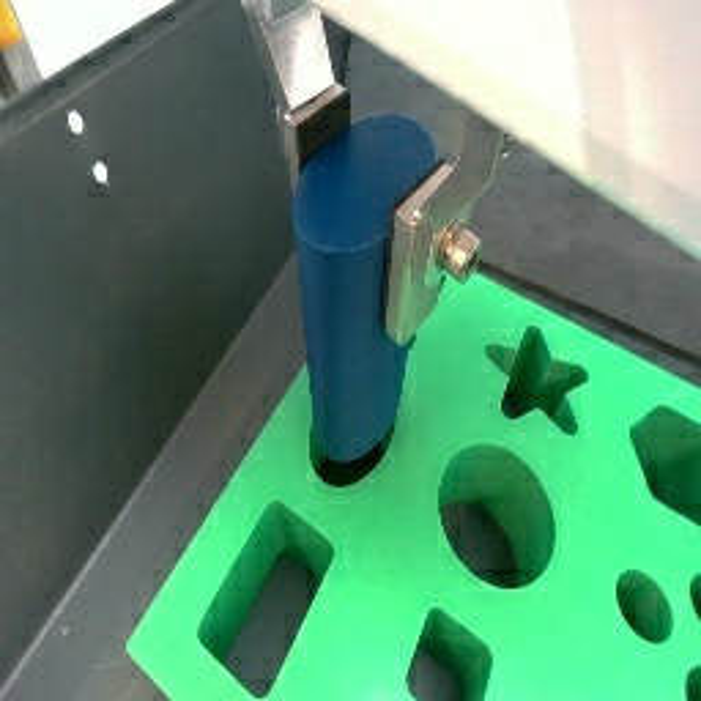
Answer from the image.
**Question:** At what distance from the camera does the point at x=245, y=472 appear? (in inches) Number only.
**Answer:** 7.9

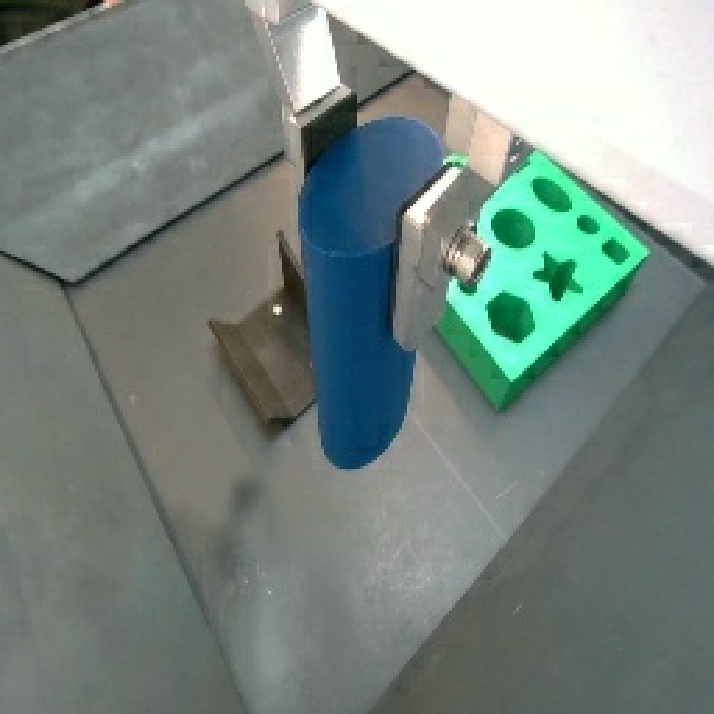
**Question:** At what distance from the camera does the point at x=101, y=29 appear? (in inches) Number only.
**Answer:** 21.4

